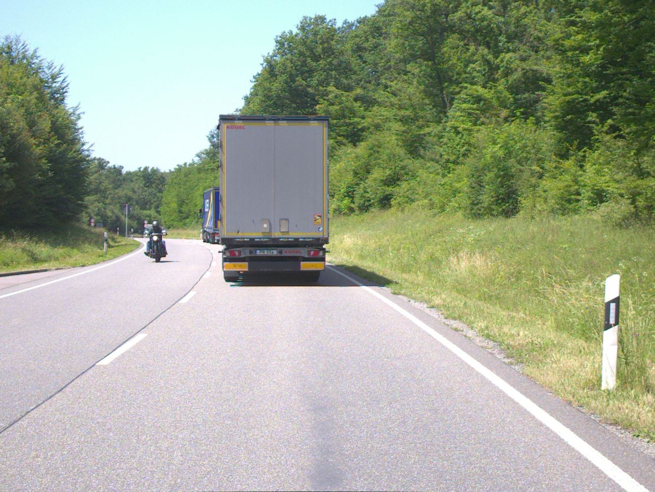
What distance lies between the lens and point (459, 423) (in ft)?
34.9

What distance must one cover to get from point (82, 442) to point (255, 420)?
5.18ft

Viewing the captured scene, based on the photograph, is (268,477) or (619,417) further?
(619,417)

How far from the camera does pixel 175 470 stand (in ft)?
28.3

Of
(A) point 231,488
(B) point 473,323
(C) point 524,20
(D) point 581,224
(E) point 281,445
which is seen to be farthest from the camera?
(C) point 524,20

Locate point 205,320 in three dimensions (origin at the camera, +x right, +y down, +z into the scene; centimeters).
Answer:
(-190, 114, 2173)

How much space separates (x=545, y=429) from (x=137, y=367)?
18.2 ft

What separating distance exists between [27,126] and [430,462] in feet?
197

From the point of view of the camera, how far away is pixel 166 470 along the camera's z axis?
28.4 ft

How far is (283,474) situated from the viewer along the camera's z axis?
8508mm

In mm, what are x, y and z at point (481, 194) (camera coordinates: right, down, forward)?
(6765, -2266, 61889)

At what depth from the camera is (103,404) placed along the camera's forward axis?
11.6 m

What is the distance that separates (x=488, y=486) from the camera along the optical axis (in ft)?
26.9

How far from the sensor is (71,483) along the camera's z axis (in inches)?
321

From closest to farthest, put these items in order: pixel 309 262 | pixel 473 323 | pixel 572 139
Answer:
pixel 473 323 → pixel 309 262 → pixel 572 139

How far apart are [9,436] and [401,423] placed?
293 cm

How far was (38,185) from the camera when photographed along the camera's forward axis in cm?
7303

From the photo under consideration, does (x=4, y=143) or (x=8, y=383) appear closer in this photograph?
(x=8, y=383)

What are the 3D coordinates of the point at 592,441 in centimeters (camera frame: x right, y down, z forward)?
(185, 136, 985)

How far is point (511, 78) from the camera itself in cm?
7899

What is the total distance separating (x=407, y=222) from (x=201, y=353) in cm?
6303

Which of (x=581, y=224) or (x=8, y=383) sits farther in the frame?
(x=581, y=224)

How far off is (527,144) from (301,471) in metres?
50.1
